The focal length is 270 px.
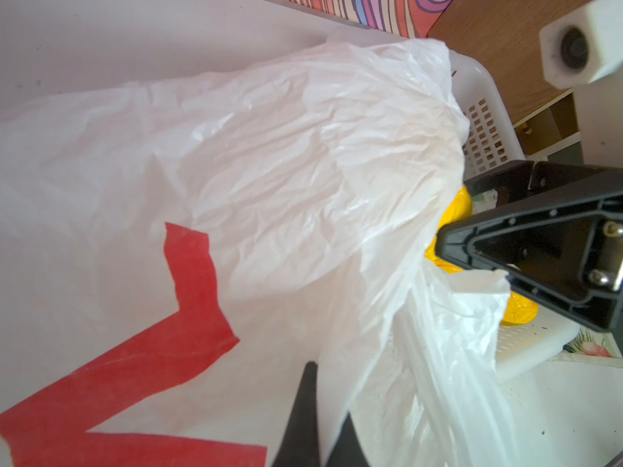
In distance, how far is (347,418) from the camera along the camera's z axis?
0.069 meters

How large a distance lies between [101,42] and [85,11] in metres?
0.041

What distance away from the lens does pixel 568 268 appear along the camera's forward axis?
0.128 metres

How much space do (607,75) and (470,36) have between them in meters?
0.433

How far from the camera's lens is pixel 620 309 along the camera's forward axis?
0.385 feet

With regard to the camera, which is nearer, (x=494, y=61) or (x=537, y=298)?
(x=537, y=298)

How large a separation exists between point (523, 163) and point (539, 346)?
0.215 m

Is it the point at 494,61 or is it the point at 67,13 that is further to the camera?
the point at 494,61

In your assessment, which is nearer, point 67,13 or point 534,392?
point 67,13

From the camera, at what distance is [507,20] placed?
0.396 metres

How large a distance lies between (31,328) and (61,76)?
0.227m

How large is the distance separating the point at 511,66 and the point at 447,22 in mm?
176

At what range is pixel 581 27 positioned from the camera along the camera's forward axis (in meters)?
0.120

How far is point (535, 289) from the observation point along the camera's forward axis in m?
0.129

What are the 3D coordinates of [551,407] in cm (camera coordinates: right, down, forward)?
(35.4, 23.9, 39.1)

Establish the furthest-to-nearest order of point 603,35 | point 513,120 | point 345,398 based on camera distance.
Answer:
point 513,120, point 603,35, point 345,398

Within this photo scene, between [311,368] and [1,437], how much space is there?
0.837 feet

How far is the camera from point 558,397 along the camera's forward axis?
401 millimetres

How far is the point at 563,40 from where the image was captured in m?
0.131

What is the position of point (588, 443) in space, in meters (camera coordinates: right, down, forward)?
(0.416, 0.294, 0.399)

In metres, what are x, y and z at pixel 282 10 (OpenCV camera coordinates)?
(-0.045, -0.322, 0.408)

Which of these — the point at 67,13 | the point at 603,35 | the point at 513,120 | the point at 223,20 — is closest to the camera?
the point at 603,35

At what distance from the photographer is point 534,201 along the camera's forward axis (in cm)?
12.3
